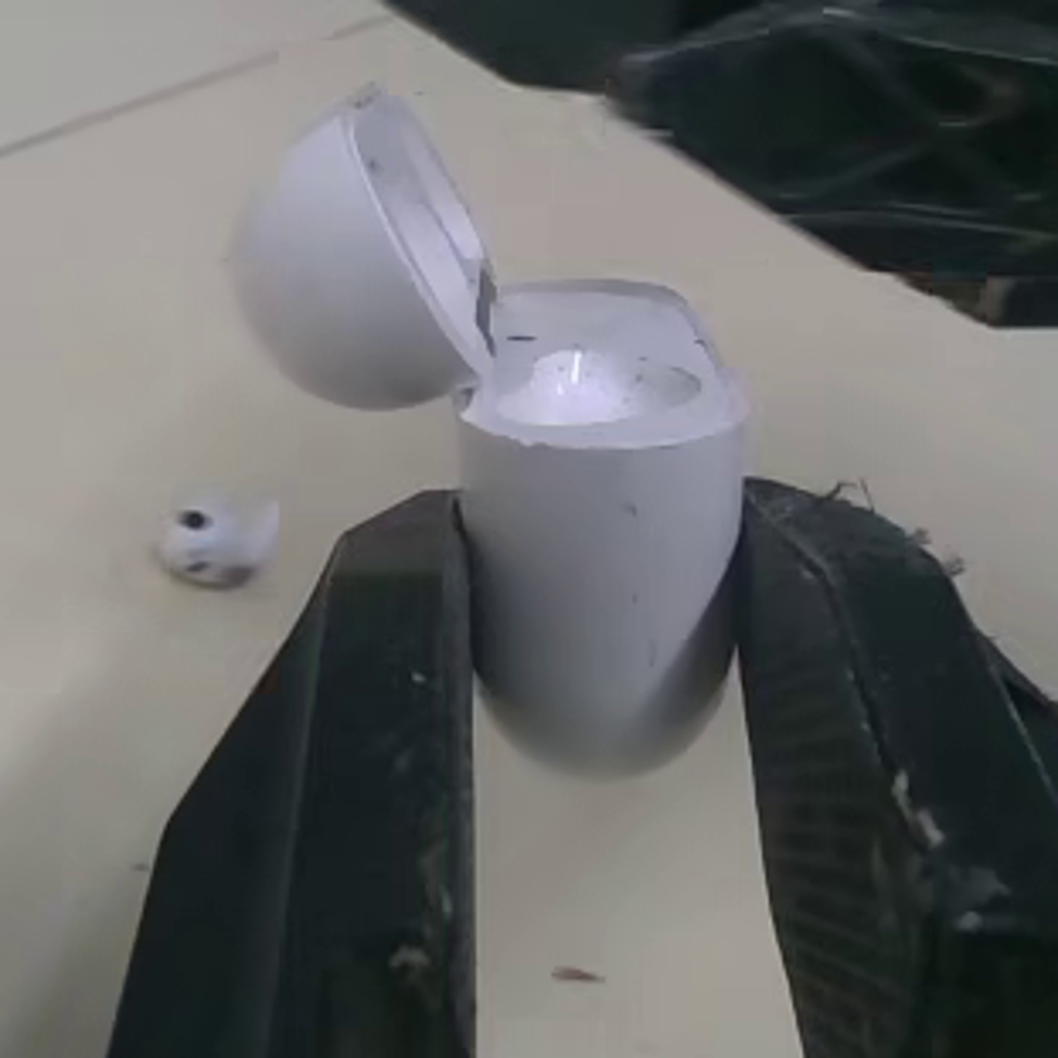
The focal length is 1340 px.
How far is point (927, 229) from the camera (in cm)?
11.7
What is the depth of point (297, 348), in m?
0.094
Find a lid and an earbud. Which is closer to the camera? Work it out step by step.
Lid: pixel (365, 284), depth ≈ 8.9 cm
Earbud: pixel (212, 542), depth ≈ 25.1 cm
Comparison: 8.9 < 25.1
Closer: lid
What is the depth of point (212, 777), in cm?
6.7
